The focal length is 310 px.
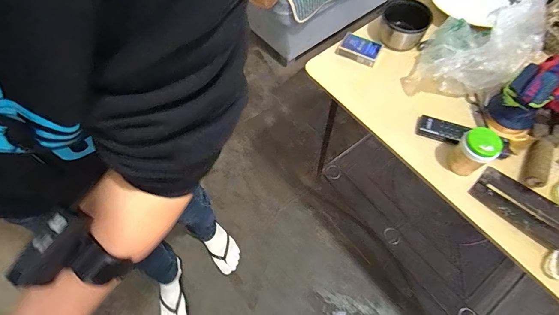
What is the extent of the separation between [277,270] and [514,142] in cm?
81.2

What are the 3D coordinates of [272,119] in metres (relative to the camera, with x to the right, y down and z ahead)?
(-0.032, -0.172, 1.400)

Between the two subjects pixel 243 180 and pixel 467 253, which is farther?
pixel 243 180

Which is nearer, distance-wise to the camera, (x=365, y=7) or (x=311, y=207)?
(x=311, y=207)

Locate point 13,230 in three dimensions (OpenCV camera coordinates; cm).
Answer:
(-101.2, 27.9, 119.1)

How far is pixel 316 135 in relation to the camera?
1340 mm

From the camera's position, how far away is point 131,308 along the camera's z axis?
1.047m

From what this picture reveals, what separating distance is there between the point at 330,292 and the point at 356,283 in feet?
0.307

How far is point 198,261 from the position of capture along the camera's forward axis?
111.6 cm

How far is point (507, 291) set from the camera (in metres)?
0.946

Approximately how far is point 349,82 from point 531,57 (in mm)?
363

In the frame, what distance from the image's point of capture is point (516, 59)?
0.577m

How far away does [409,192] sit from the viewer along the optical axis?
1171 millimetres

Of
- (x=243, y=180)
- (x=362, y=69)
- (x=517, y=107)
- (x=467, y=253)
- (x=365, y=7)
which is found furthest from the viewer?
(x=365, y=7)

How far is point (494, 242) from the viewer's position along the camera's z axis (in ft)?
1.702

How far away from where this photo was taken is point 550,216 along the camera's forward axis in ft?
1.689

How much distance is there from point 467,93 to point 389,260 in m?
0.662

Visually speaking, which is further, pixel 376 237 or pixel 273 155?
pixel 273 155

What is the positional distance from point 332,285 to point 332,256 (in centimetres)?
9.5

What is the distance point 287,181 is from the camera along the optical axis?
1.257 metres

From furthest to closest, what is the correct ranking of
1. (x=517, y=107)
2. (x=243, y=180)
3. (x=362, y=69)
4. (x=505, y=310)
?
1. (x=243, y=180)
2. (x=505, y=310)
3. (x=362, y=69)
4. (x=517, y=107)

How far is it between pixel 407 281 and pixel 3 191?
42.39 inches

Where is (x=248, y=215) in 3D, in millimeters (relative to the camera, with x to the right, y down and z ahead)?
(-119, 223, 1202)
